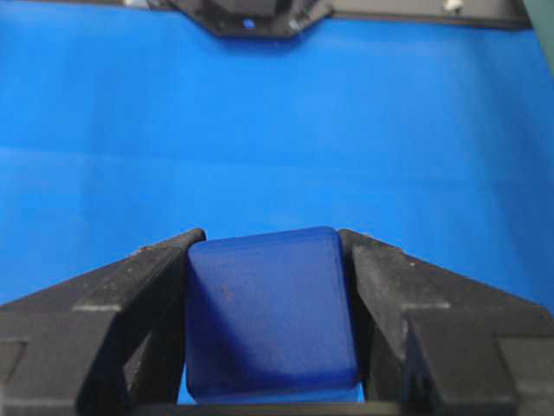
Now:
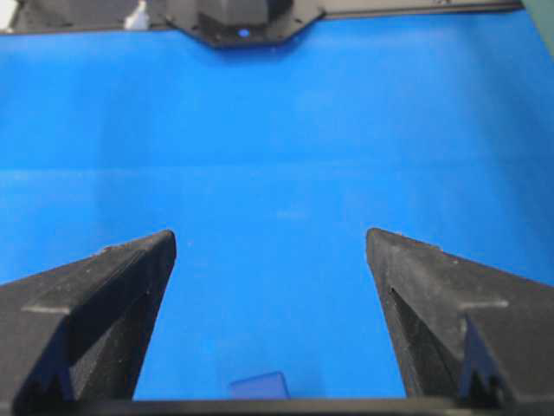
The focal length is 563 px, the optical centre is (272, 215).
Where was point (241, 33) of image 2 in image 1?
[245, 23]
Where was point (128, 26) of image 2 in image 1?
[129, 2]
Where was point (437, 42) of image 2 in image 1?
[444, 54]
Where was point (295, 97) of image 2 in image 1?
[296, 98]
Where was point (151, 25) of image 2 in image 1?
[153, 4]
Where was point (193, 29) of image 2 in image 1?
[196, 13]
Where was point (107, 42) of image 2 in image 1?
[105, 17]
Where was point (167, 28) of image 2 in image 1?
[169, 9]
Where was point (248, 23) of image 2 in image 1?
[254, 14]
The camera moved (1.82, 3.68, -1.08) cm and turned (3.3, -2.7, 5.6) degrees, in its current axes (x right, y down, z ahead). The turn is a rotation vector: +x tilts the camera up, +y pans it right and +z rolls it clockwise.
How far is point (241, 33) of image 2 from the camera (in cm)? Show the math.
In image 1: (245, 23)
Lens distortion: small
Corrected for the turn = (245, 23) rotated by (-3.3, 2.7, -5.6) degrees = (255, 61)
Disparity in y = 61 - 33 = 28 px
Pixels from centre = 61 - 215 = -154 px
Depth = (focal length · move down - pixels from centre · move ahead) / disparity = (563 · 3.68 - (-154) · (-1.08)) / 28 = (2071.84 - 166.32) / 28 = 1905.52 / 28 = 68.1 cm
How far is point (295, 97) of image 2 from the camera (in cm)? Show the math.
In image 1: (296, 98)
Lens distortion: small
Corrected for the turn = (296, 98) rotated by (-3.3, 2.7, -5.6) degrees = (312, 128)
Disparity in y = 128 - 97 = 31 px
Pixels from centre = 128 - 215 = -87 px
Depth = (focal length · move down - pixels from centre · move ahead) / disparity = (563 · 3.68 - (-87) · (-1.08)) / 31 = (2071.84 - 93.96) / 31 = 1977.88 / 31 = 63.8 cm
